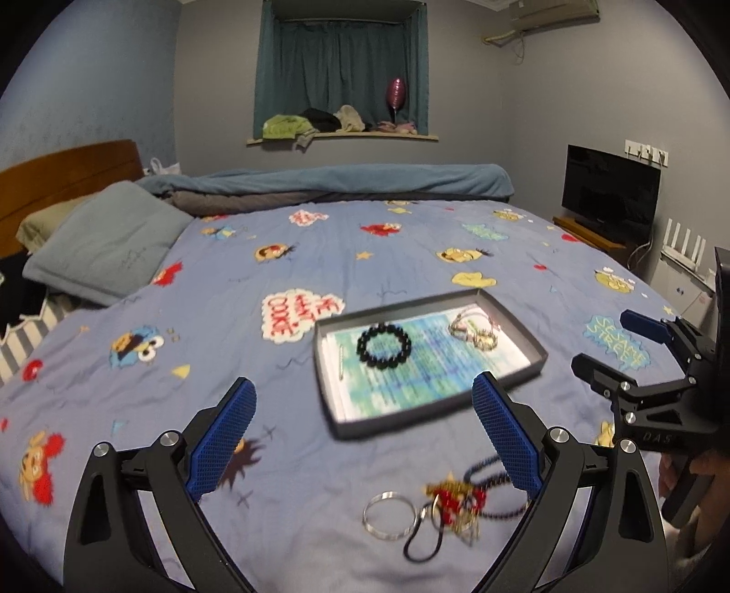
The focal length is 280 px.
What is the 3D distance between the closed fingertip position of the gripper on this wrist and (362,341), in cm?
28.0

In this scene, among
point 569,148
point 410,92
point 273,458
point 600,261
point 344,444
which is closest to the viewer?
point 273,458

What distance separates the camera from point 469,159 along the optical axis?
2.26 metres

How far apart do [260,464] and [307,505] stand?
6.7 cm

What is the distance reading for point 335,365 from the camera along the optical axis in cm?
38.2

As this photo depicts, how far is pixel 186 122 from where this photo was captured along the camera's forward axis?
1621 millimetres

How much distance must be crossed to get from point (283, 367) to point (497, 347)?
1.041ft

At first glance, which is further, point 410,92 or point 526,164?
point 410,92

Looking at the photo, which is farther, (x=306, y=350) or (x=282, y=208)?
(x=282, y=208)

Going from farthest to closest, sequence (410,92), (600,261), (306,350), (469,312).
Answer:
(410,92)
(600,261)
(469,312)
(306,350)

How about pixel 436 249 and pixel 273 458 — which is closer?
pixel 273 458

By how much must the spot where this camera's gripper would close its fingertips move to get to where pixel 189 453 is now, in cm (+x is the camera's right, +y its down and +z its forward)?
(-5.0, 0.9, -7.1)

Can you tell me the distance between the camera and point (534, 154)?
5.745 feet

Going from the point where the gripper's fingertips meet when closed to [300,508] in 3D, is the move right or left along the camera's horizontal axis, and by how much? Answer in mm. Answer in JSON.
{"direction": "left", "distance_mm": 59}

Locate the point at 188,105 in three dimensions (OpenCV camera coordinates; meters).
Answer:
(-1.454, -1.617, 1.543)

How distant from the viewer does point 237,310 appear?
0.49 metres

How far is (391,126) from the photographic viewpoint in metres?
2.30

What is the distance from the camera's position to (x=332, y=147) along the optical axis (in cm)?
205.2

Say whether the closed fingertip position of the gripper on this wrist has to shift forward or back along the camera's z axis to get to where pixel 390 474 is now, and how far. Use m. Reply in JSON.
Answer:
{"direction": "forward", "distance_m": 0.110}

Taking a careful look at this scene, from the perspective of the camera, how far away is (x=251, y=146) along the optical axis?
189.9cm

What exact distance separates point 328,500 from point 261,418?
0.443 feet

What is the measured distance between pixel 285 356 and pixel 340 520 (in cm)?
24.6

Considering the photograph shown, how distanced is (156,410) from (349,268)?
0.48 m

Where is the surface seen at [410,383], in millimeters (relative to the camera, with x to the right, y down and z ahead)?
(59, 106, 350)

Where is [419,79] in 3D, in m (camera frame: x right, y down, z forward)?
(0.467, -1.915, 1.838)

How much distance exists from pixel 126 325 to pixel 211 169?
2.05 meters

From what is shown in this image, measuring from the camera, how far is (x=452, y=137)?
2.13 m
